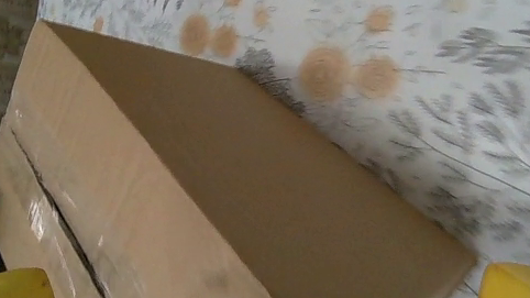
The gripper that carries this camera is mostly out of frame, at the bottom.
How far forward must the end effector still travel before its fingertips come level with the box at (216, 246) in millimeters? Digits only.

43

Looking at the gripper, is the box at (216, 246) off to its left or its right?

left

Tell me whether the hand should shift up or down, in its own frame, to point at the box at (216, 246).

down

